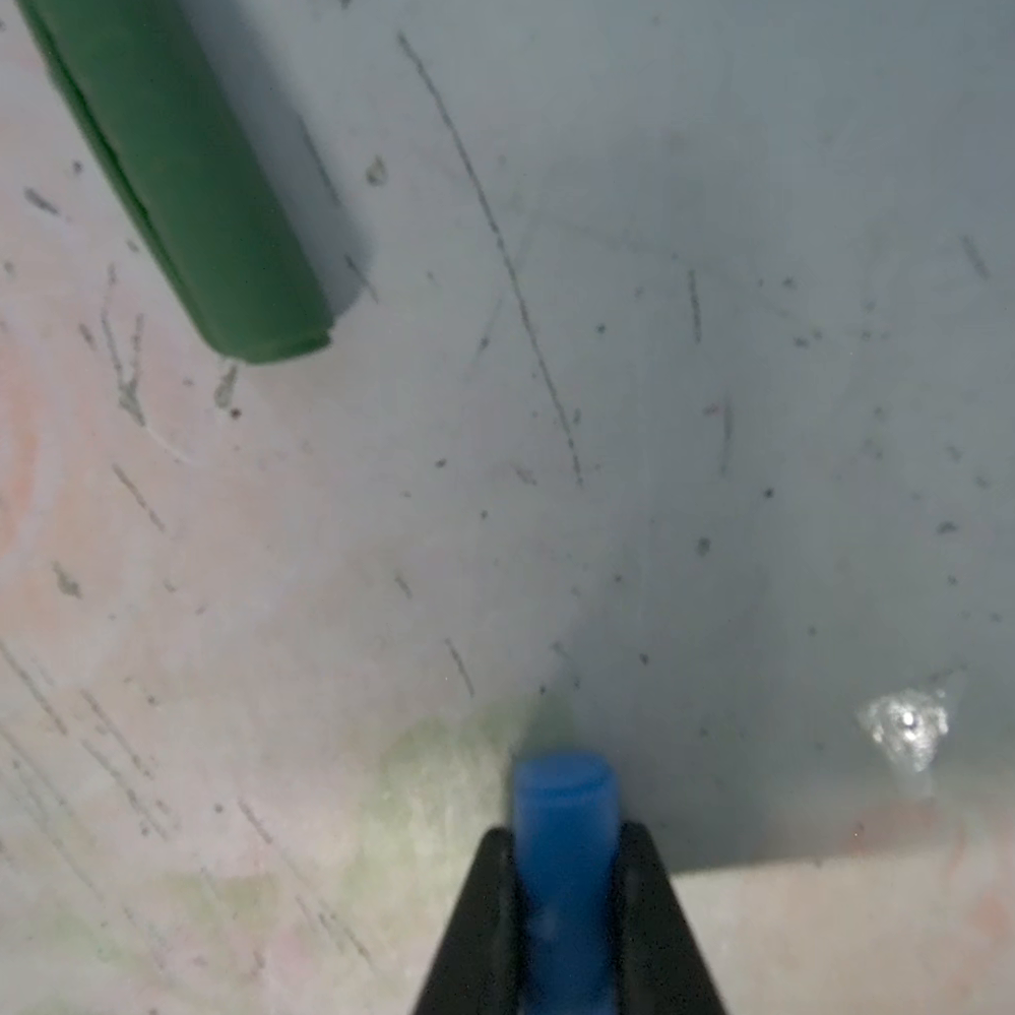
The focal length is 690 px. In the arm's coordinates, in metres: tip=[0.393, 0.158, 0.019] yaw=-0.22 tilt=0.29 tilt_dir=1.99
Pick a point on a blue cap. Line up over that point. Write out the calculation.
Blue cap: pixel (562, 787)
Going straight down, the gripper lands at: (550, 863)
Offset right in the image ≈ 0.003 m
Offset up in the image ≈ 0.015 m
Image right, in the arm's axes = (cos(yaw), sin(yaw)) = (cos(-0.22), sin(-0.22)) = (0.976, -0.218)
Image up, in the arm's axes = (-sin(yaw), cos(yaw)) = (0.218, 0.976)
Move = offset right × image right + offset up × image up = 0.003 × (0.976, -0.218) + 0.015 × (0.218, 0.976) = (0.006, 0.014) m
New position = tip + move = (0.393, 0.158) + (0.006, 0.014) = (0.399, 0.172) m
Distance to move = √(0.006² + 0.014²) = 0.015 m
Lined up before the move (within 0.02 m)? 0.015 < 0.02, so yes
